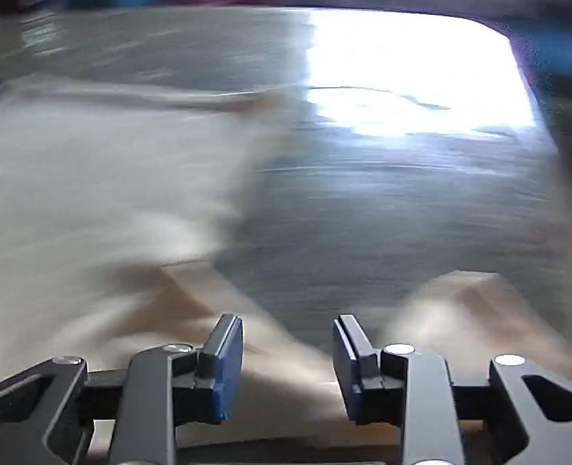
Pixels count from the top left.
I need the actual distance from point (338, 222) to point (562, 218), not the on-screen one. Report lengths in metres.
approx. 0.154 m
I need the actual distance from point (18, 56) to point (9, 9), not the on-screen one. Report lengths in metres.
approx. 2.399 m
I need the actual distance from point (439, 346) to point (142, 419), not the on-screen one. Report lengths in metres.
approx. 0.173 m
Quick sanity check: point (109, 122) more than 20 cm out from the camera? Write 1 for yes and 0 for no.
1
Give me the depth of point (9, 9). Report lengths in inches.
approx. 91.8 in
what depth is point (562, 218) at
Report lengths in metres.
approx. 0.302 m
